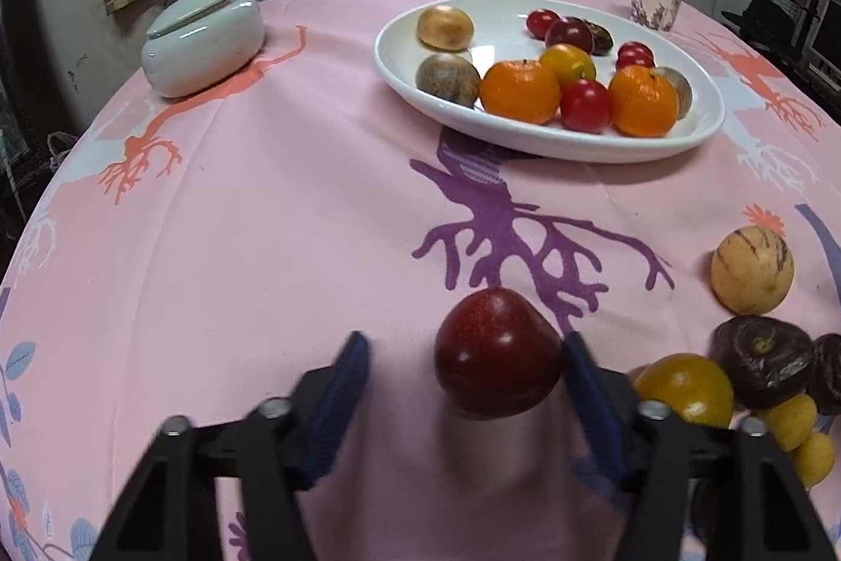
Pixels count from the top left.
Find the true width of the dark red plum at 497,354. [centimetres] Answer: 3.7 centimetres
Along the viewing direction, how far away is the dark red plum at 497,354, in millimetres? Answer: 96 millimetres
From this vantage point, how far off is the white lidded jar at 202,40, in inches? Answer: 8.8 inches
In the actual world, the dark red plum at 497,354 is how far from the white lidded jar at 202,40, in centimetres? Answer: 34.1 centimetres
